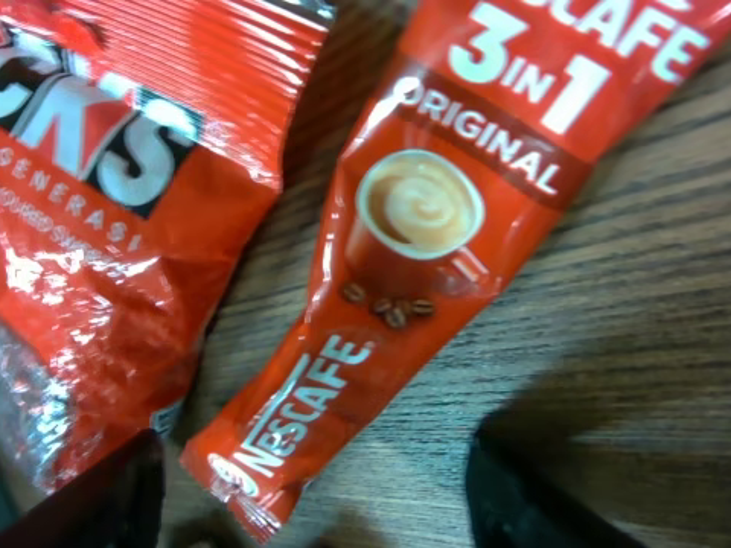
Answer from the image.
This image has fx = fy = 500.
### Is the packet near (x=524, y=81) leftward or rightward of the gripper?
Right

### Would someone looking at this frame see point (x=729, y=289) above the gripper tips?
Yes

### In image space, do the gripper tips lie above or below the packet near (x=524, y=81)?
Below

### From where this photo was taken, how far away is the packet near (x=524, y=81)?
0.059 meters

